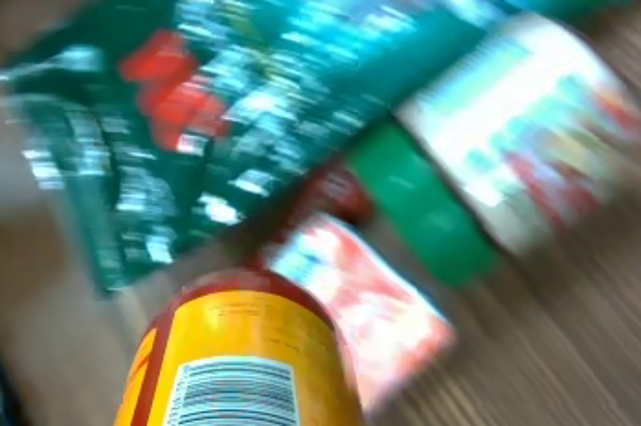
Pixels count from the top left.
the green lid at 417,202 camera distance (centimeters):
21
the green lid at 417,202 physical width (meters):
0.02
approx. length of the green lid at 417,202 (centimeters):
7
